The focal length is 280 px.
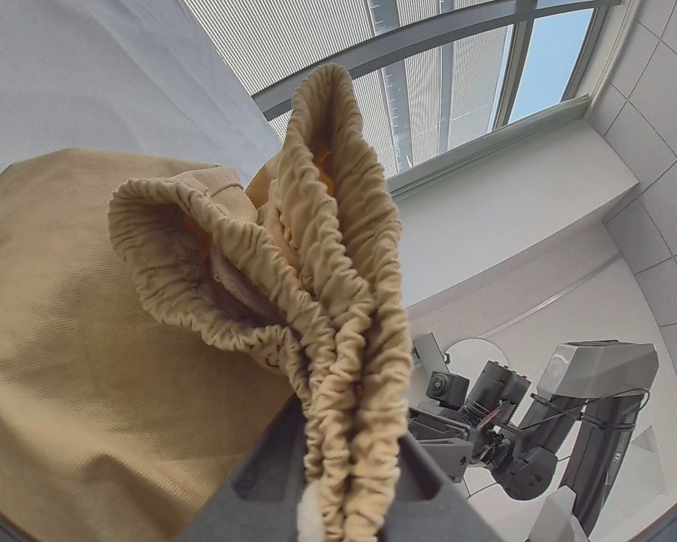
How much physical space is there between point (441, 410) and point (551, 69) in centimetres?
262.4

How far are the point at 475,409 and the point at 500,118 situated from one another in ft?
8.031

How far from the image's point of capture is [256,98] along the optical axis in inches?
46.42

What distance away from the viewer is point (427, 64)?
1265 mm

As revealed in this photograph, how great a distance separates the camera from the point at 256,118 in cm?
95.9

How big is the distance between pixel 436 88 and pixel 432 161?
0.544 meters

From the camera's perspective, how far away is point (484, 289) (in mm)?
2462

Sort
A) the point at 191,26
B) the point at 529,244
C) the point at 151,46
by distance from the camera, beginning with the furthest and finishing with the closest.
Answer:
the point at 529,244 → the point at 191,26 → the point at 151,46

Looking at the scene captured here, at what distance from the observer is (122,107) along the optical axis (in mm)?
233

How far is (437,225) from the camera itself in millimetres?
1981

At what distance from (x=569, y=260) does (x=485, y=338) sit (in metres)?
1.162

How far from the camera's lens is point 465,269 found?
74.70 inches

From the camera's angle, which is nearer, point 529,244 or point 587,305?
point 529,244

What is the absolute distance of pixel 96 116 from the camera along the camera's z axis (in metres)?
0.192

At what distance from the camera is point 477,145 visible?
1.829m

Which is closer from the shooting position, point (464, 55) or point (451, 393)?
point (451, 393)

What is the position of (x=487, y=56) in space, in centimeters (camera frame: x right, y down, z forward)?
(94.5, -131.1, 135.2)

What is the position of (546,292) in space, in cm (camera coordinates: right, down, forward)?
(196.0, 23.6, 233.6)

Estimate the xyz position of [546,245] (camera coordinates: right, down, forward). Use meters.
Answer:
(1.739, -0.182, 2.050)

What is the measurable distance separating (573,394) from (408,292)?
169.0 cm

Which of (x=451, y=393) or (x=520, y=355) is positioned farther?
(x=520, y=355)

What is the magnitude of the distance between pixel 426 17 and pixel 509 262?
1745 millimetres

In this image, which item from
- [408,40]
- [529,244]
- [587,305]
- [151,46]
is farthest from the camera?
[587,305]
